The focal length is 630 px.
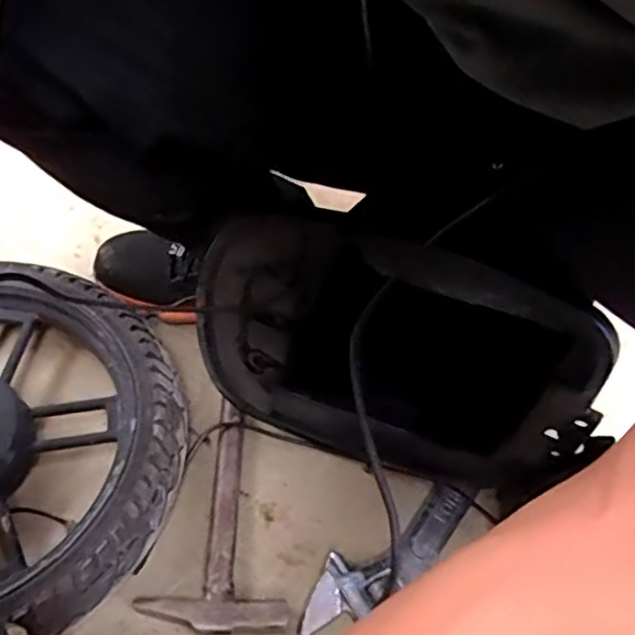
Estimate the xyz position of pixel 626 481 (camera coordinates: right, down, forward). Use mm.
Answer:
(97, 52, 202)

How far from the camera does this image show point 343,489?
0.57 metres

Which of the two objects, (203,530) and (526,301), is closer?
(526,301)

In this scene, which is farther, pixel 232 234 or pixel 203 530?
pixel 203 530

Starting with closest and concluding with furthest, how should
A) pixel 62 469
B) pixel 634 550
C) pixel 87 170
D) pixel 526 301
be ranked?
pixel 634 550
pixel 87 170
pixel 526 301
pixel 62 469

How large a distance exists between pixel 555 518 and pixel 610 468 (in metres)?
0.02

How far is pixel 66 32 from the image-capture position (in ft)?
1.01

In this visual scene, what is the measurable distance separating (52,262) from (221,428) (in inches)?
11.63

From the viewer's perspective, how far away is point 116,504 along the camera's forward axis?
0.49m

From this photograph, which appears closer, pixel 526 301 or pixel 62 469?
pixel 526 301

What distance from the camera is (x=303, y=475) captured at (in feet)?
1.90

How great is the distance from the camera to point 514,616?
0.20 meters

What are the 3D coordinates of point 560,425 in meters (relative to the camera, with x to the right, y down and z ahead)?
(0.179, 0.080, 0.476)

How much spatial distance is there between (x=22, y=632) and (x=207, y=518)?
0.17 metres

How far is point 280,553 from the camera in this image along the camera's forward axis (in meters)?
0.54

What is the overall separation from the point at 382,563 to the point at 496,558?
339 mm

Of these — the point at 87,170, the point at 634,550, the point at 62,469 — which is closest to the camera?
the point at 634,550

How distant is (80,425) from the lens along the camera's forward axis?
0.58 metres

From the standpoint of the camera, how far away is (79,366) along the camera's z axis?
63.5cm

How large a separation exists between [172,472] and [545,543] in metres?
0.38

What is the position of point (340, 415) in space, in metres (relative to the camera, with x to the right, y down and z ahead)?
(0.020, 0.089, 0.574)

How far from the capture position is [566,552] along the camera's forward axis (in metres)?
0.20

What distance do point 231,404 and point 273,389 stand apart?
53 millimetres
